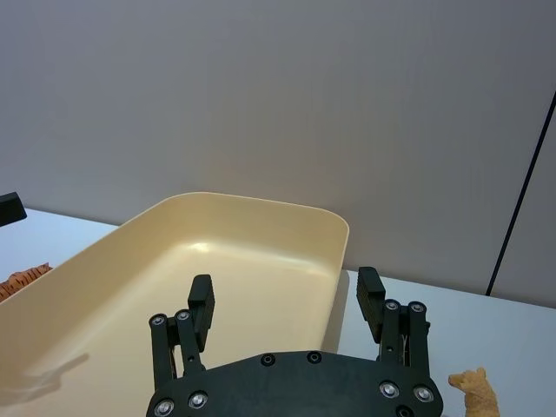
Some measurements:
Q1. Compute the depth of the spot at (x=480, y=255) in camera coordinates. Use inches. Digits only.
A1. 16.2

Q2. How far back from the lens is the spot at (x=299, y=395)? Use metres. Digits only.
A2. 0.102

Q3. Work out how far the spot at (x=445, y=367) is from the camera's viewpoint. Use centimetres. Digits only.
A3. 32.8

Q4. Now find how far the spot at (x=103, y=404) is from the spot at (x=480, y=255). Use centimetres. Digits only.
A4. 42.6

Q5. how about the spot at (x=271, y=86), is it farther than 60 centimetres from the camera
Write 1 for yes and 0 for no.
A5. 0

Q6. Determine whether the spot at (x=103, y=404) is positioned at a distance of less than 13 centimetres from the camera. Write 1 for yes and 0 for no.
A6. 0

